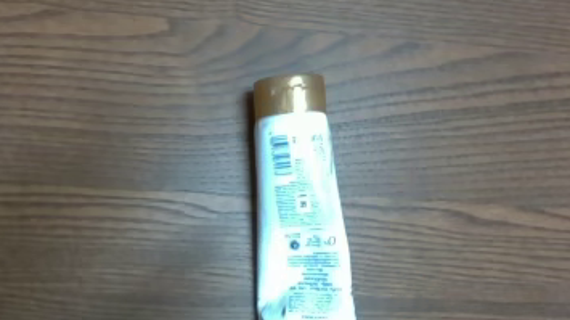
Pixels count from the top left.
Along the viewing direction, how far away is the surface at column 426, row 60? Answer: 408 mm
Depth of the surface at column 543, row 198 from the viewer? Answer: 417 mm
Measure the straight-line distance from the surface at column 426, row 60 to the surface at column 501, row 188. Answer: 113 mm
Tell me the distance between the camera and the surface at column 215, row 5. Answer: 378 mm
